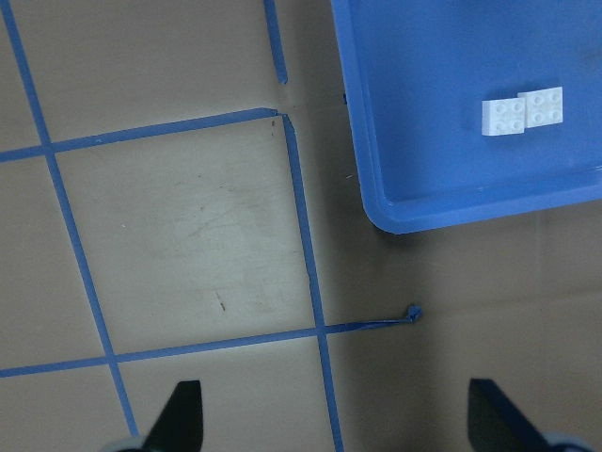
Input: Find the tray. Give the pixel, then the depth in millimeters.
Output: (x=376, y=188), 418 millimetres
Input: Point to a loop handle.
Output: This photo doesn't show any loop handle.
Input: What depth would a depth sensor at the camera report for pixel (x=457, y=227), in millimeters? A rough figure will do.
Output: Roughly 450 millimetres from the viewpoint.
